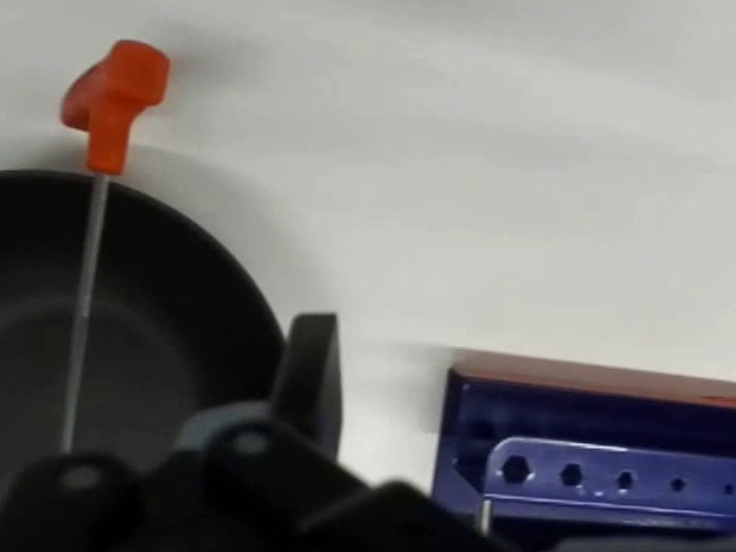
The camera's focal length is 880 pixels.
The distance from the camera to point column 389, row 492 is 9 cm.
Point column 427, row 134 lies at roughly 41 cm from the camera.
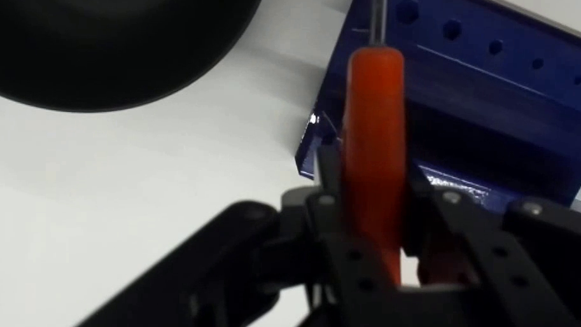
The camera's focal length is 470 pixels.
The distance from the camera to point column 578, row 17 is 32 cm.
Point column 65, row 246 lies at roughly 35 cm from the camera.
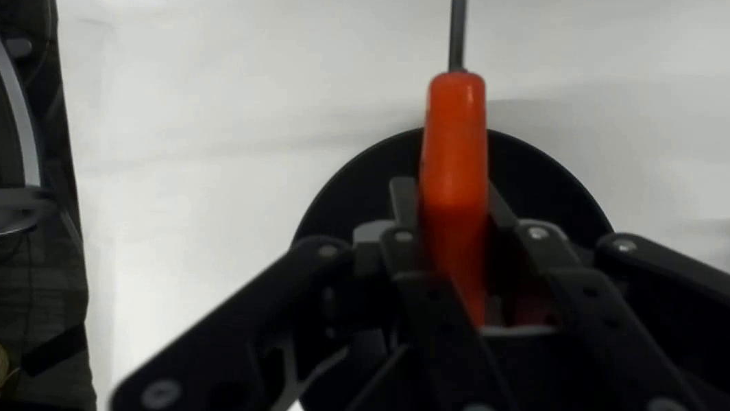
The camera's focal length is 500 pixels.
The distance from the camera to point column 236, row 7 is 37 cm.
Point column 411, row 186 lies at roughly 16 cm from the camera.
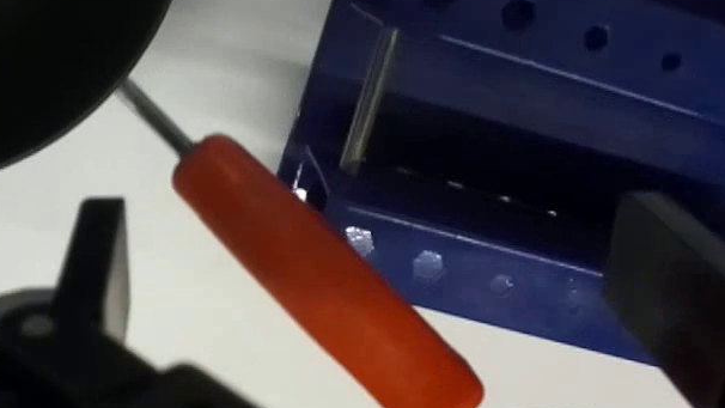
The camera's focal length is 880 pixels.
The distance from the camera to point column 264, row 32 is 34 cm.
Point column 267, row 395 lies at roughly 38 cm from the camera.
